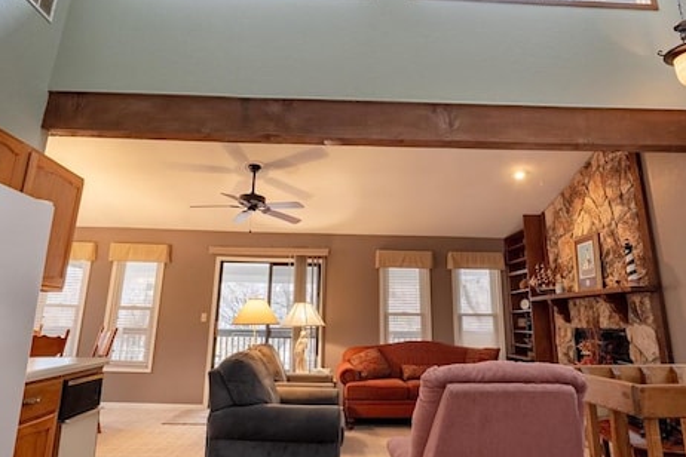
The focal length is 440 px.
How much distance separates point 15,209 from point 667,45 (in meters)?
4.45

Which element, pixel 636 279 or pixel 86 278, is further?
pixel 86 278

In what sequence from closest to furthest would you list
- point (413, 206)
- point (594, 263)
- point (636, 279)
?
1. point (636, 279)
2. point (594, 263)
3. point (413, 206)

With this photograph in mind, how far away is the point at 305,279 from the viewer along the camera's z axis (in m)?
6.94

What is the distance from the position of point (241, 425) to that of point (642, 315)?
11.6 feet

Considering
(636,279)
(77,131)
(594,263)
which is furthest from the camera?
(594,263)

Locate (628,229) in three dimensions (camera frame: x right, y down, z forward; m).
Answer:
(2.73, 0.00, 4.15)

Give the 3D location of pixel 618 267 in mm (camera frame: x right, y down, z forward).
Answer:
(2726, 379, 4322)

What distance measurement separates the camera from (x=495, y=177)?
18.0ft

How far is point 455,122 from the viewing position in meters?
3.15

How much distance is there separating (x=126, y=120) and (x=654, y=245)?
4.39 metres

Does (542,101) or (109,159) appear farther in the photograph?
(109,159)

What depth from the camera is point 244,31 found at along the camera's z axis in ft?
10.8

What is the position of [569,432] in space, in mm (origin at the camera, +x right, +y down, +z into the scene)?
(1063, 948, 2117)

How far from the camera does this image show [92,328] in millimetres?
6795

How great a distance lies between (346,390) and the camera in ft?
18.8

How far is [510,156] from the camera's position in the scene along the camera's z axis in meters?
5.05

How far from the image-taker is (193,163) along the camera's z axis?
5.01 metres

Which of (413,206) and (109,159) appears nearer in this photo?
(109,159)

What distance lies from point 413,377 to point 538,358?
1622mm

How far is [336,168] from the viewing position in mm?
5193

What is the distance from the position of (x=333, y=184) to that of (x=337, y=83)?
2.43 meters

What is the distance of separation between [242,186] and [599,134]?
3.95 m
